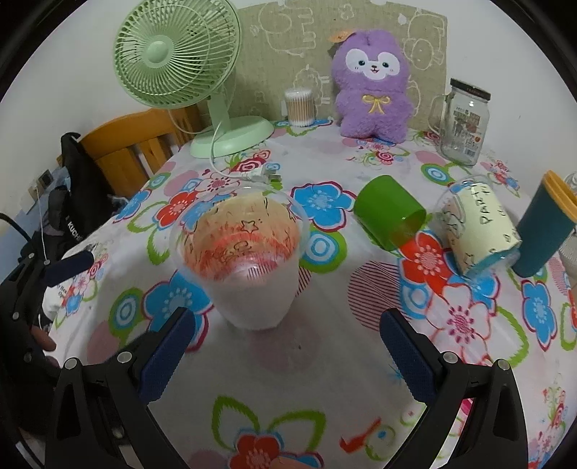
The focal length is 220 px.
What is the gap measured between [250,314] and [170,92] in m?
0.319

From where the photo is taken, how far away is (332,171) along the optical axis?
27.2 centimetres

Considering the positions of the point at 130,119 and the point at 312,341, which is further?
the point at 130,119

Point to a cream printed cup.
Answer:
(479,227)

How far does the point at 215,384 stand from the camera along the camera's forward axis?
12.8 centimetres

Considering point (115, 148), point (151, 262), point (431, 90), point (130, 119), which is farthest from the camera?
point (115, 148)

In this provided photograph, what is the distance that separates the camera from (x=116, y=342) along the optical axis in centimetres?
15.0

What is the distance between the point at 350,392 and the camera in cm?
11.5

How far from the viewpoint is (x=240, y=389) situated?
0.125 meters

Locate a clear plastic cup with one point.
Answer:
[249,267]

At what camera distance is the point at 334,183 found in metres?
0.253

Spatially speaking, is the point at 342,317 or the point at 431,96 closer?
the point at 342,317

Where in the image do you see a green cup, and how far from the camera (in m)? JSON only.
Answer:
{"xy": [390, 213], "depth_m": 0.156}

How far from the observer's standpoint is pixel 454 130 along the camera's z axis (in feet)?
0.772

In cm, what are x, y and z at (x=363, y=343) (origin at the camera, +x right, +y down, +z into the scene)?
(5.2, 6.6, 13.5)

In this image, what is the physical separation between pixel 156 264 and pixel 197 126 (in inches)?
16.15

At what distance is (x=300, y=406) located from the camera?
114 mm

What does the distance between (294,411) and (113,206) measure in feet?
3.134

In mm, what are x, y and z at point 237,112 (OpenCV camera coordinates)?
(-115, -312, 439)

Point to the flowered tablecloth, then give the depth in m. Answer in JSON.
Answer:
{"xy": [324, 378], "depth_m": 0.124}

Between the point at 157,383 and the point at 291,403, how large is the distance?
8.9cm

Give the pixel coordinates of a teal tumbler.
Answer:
[544,231]
